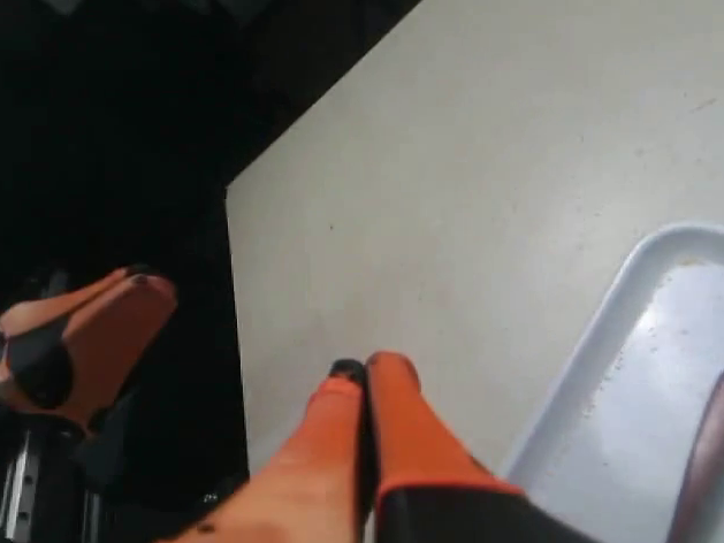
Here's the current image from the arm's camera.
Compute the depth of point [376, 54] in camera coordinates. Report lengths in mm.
637

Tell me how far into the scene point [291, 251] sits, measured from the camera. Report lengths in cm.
56.1

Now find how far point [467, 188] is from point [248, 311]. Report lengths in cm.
25.2

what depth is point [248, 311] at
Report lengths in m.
0.561

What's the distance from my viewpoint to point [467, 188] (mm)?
438

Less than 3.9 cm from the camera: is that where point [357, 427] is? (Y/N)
N.

